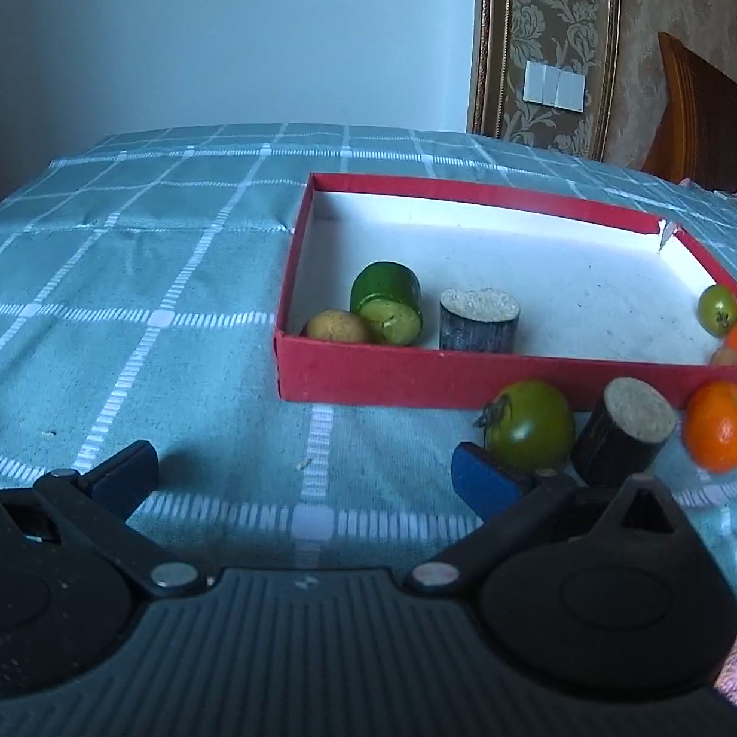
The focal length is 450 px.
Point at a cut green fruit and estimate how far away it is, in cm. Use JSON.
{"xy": [386, 293], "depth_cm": 18.7}
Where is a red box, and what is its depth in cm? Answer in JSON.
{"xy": [479, 236], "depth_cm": 29.6}
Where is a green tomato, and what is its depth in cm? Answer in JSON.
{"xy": [529, 422], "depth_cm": 13.7}
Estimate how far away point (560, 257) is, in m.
0.279
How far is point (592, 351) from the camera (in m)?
0.203
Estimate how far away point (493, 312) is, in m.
0.170
